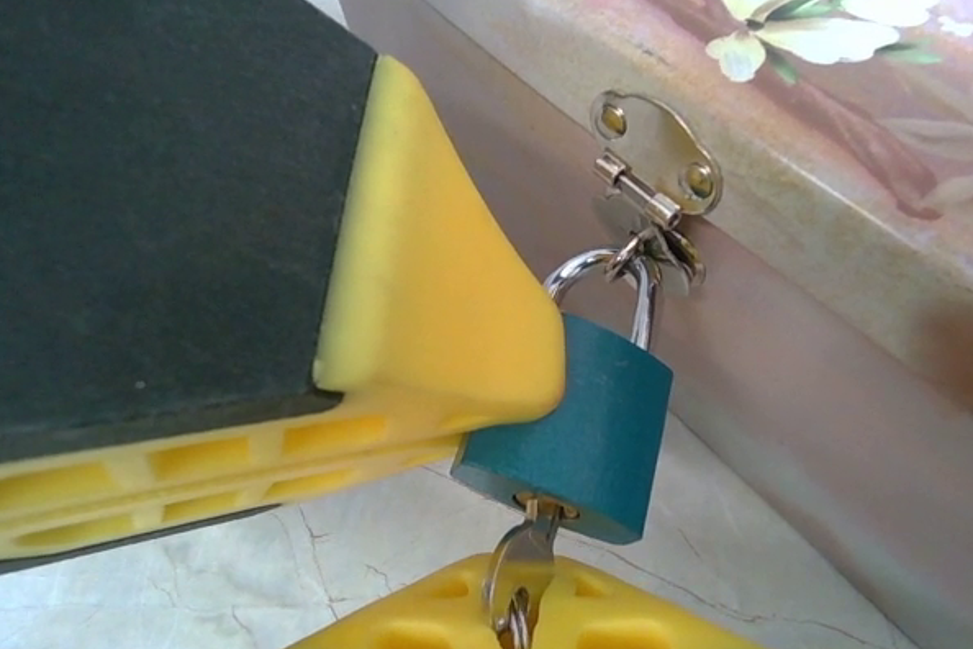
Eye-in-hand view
If pixels are streamed from the bottom row upward, does the metal hasp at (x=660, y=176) arrive before the padlock? no
Which border of the frame, left or right, lies furthest from the metal hasp? left
